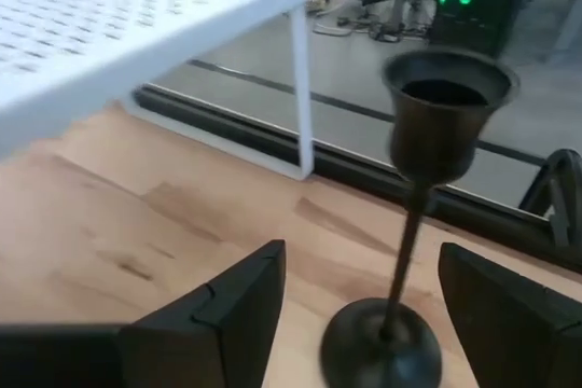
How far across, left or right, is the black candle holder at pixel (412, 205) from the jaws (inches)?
Roughly 0.7 in right for the black candle holder at pixel (412, 205).
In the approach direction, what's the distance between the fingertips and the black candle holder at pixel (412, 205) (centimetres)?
About 1.3 cm along the axis.
